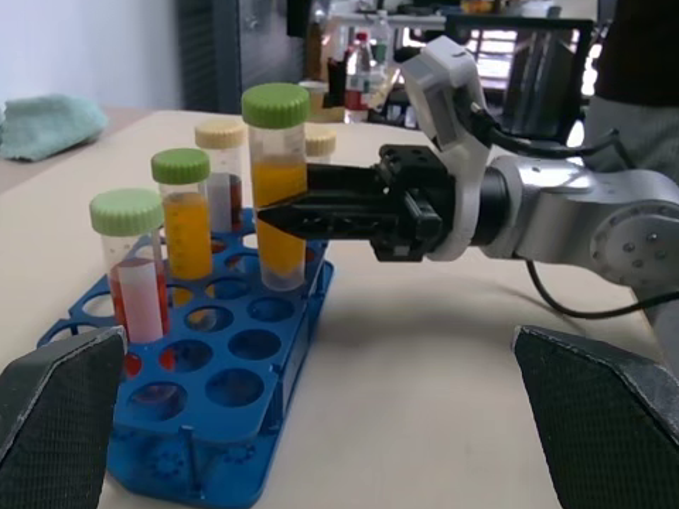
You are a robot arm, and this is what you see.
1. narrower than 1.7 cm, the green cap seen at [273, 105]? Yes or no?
no
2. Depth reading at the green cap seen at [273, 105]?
26.9 cm
